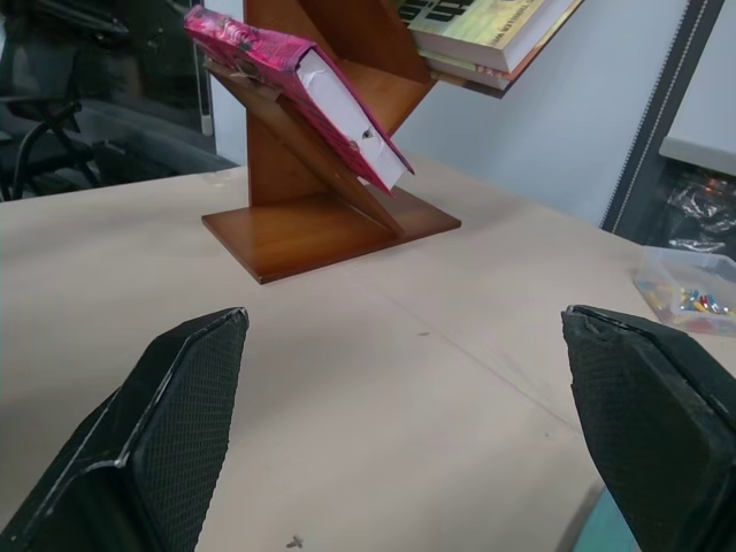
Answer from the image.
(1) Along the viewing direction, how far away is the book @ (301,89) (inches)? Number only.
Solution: 13.1
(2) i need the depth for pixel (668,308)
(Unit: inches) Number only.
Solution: 17.6
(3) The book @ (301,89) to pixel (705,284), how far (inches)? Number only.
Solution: 18.4
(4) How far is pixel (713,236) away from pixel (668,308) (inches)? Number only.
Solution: 19.1
